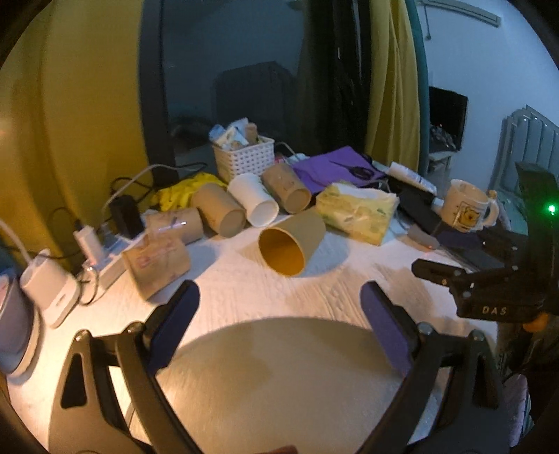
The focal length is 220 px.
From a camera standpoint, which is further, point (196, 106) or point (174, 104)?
point (196, 106)

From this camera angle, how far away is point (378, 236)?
0.29m

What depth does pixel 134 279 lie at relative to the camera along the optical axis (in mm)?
200

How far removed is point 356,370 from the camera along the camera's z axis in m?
0.16

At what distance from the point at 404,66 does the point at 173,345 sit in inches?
46.05

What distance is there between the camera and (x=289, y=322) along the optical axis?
212 mm

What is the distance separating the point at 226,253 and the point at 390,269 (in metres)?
0.24

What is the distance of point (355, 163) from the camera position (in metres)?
0.48

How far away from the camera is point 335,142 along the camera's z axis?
94.5cm

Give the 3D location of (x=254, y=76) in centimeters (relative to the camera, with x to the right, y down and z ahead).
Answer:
(-7.3, -47.1, 55.3)

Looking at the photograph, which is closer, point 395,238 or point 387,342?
point 387,342

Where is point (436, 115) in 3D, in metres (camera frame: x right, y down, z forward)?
(1.218, -0.858, 1.147)

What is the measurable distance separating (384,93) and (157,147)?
919 millimetres

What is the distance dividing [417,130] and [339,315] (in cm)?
100.2

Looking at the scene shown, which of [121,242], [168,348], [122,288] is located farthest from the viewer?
[121,242]

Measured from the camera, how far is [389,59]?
2.096 ft

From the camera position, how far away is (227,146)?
0.37 metres
